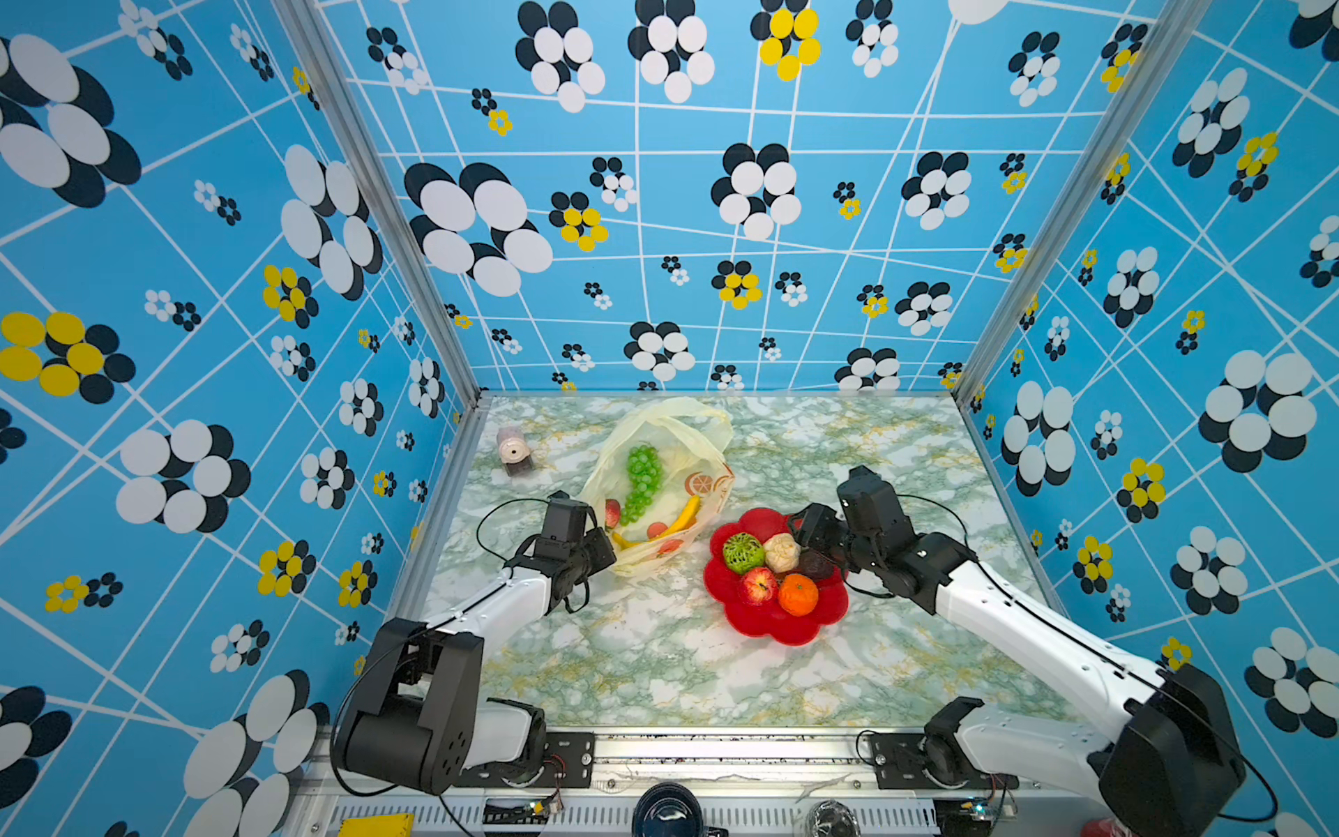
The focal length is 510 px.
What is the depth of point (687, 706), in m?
0.804
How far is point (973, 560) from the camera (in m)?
0.559
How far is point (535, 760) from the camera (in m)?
0.670
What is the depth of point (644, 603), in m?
0.908
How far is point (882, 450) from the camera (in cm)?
112.4
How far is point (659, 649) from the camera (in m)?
0.858
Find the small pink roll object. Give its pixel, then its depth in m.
(512, 445), 1.022 m
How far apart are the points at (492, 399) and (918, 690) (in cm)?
104.3
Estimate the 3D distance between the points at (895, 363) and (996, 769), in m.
0.834
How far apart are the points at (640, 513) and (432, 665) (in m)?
0.556
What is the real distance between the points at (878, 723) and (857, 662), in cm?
9.1
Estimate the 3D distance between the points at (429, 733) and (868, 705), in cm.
64.9
